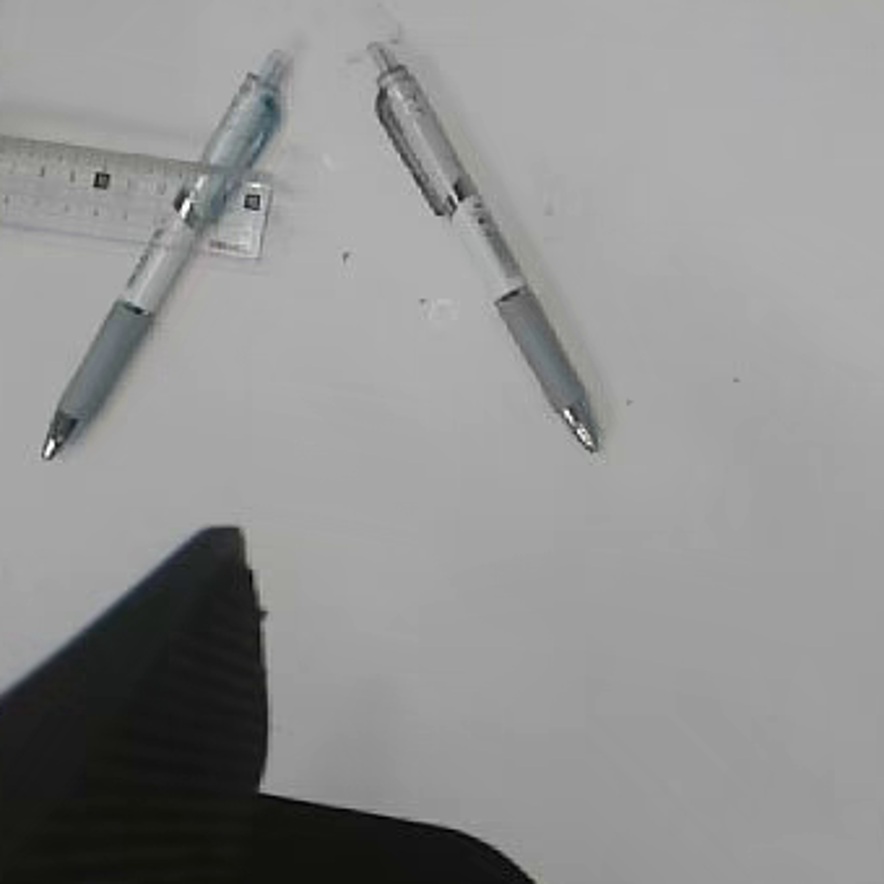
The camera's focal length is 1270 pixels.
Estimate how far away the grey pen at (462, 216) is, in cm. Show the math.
True size ≈ 15.0 cm
Edge pixels: (369, 48), (593, 451)
Size in pixels = √((593 − 369)² + (451 − 48)²) = 461 px
Distance from the camera = focal length × true size / size in pixels = 1270 × 15.0 / 461 = 41.3 cm
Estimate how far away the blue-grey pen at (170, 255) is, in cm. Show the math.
True size ≈ 14.9 cm
Edge pixels: (49, 458), (287, 61)
Size in pixels = √((287 − 49)² + (458 − 61)²) = 463 px
Distance from the camera = focal length × true size / size in pixels = 1270 × 14.9 / 463 = 40.9 cm
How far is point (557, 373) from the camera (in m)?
0.39
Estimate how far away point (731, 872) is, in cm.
38.2
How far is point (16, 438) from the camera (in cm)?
41.9
